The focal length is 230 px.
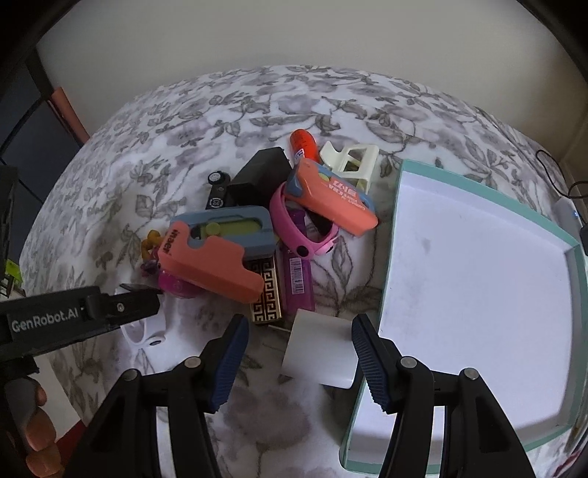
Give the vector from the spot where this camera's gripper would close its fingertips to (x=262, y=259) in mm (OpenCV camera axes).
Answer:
(-25, -36, 21)

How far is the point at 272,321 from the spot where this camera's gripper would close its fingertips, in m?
0.022

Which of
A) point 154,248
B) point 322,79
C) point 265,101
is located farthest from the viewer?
point 322,79

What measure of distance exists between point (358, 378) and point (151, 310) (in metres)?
0.146

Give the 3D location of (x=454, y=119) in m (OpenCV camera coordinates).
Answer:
(0.243, -0.217, 0.237)

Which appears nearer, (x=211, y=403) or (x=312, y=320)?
(x=211, y=403)

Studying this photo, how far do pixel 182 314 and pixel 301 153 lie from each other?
0.576 feet

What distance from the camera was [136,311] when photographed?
0.112 meters

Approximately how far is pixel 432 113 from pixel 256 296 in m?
0.351

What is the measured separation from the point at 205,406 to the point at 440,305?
0.160m

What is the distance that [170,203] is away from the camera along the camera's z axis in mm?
213

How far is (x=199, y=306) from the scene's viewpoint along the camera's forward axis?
0.537ft

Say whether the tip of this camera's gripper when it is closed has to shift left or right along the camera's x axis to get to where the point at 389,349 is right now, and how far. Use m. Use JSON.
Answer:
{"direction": "right", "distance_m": 0.035}

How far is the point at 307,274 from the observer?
0.513ft

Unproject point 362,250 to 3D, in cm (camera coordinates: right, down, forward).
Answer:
(5.0, -0.6, 16.9)

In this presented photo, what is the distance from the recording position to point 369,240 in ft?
0.565

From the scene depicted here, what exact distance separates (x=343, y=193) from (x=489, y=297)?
151mm

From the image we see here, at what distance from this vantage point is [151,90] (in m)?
0.464

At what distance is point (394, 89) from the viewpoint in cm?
27.6

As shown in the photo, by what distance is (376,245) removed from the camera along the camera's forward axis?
170 mm

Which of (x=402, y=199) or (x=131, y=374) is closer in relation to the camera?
(x=131, y=374)

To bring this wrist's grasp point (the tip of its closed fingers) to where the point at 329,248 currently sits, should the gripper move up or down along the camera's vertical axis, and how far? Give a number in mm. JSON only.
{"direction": "up", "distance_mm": 44}

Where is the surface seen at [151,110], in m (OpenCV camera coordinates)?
(-0.349, -0.354, 0.365)

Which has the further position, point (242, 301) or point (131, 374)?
point (242, 301)

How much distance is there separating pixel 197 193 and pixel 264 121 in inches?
5.22

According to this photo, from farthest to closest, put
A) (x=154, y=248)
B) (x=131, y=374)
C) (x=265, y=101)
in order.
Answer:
(x=265, y=101) → (x=154, y=248) → (x=131, y=374)

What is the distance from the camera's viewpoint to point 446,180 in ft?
0.537
